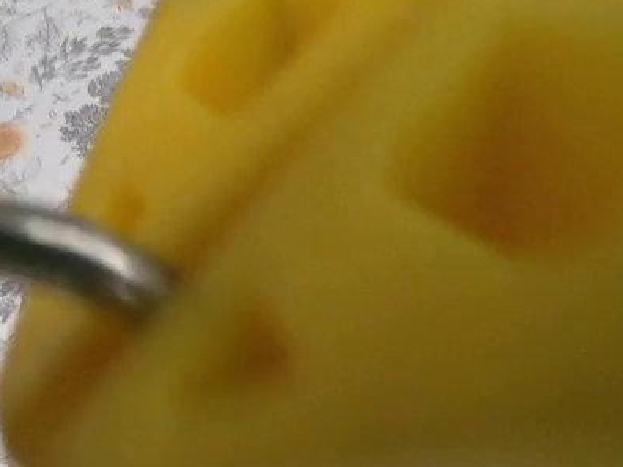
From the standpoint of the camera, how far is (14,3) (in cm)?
47.0

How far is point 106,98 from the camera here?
0.444 m

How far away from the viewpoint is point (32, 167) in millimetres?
385

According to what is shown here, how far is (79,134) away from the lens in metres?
0.415

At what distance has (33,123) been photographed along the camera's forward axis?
40.7 cm

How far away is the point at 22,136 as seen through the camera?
0.398 meters

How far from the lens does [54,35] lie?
46.4 cm

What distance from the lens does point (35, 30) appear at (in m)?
0.461
